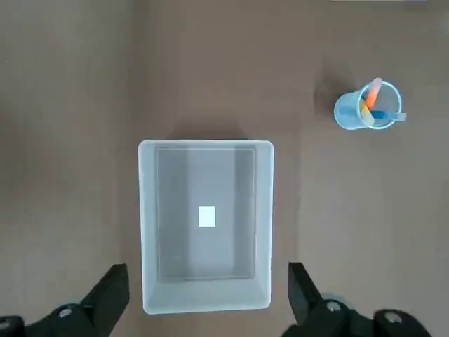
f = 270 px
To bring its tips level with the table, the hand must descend 17.1 inches.
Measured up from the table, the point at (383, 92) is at 2.3 inches.
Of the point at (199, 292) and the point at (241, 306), the point at (199, 292) is lower.
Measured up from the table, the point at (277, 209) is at 0.0 inches.
